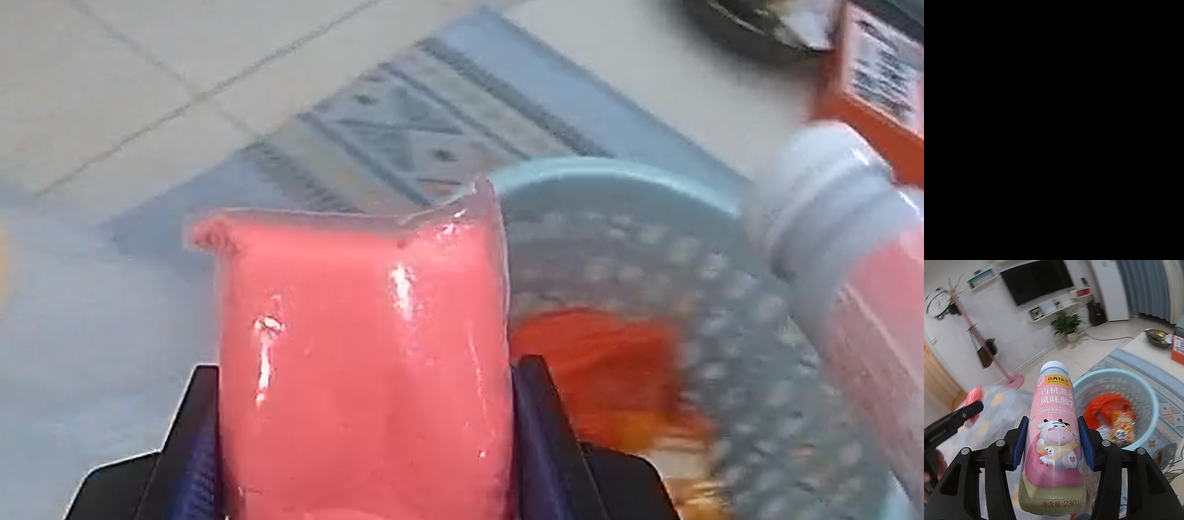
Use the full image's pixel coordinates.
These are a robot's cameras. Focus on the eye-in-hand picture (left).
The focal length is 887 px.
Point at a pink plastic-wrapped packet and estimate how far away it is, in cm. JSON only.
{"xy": [361, 380], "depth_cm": 10.3}
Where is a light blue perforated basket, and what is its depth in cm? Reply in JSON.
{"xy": [747, 367], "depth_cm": 47.2}
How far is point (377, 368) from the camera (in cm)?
10.4
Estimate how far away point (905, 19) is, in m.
1.480
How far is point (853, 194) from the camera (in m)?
0.170
